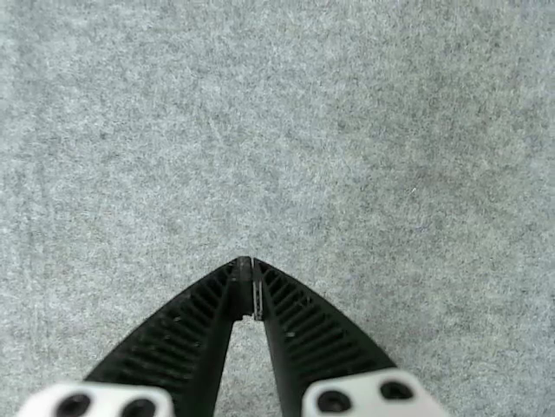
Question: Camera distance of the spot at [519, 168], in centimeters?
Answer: Around 27.3 cm

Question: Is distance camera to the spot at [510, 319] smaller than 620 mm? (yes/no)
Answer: Yes

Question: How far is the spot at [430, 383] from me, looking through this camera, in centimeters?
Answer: Around 29.0 cm

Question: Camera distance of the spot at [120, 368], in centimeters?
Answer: Around 8.1 cm

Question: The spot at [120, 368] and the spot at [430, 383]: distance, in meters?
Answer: Around 0.274 m

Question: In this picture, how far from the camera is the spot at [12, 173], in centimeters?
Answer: Around 25.1 cm

